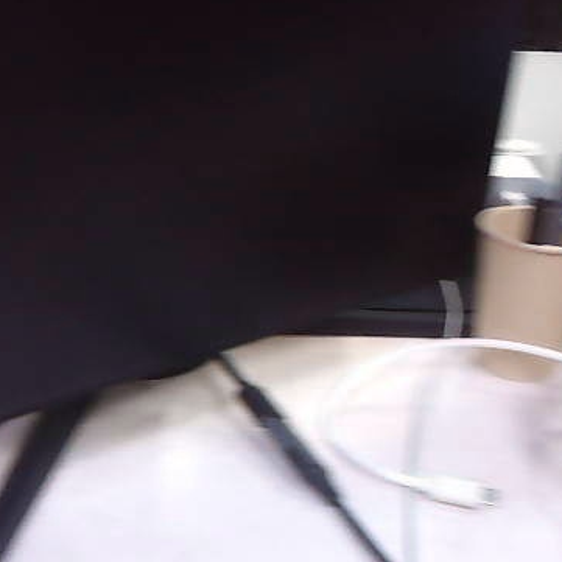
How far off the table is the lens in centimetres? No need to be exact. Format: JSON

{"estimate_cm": 23}

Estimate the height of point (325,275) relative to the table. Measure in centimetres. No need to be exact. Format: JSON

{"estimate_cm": 8}

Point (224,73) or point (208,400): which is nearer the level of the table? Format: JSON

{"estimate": "point (208,400)"}

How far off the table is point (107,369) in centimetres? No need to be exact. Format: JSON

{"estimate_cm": 5}

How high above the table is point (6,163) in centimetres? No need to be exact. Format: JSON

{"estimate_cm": 16}

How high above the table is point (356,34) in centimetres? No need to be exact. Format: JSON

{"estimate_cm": 20}

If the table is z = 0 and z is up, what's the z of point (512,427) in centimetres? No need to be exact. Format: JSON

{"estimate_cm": 0}

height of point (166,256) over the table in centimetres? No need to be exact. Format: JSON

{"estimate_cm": 11}

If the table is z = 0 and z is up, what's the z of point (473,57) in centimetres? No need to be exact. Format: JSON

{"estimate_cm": 18}

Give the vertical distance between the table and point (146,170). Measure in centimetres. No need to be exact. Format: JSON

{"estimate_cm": 15}

